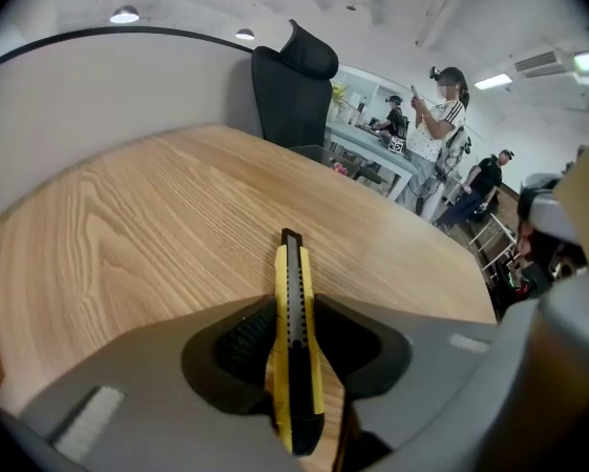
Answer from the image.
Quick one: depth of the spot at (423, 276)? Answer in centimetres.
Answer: about 18.3 centimeters
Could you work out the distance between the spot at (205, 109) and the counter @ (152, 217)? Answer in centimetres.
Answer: about 43.5 centimeters
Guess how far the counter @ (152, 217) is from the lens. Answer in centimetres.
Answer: about 13.8 centimeters
